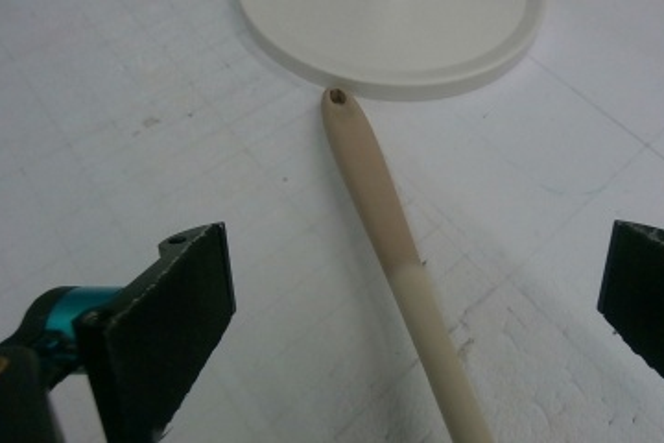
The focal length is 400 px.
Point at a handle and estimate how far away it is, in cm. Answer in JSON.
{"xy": [356, 152], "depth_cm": 19.2}
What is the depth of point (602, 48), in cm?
26.1
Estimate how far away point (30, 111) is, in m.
0.215
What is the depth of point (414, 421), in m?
0.159
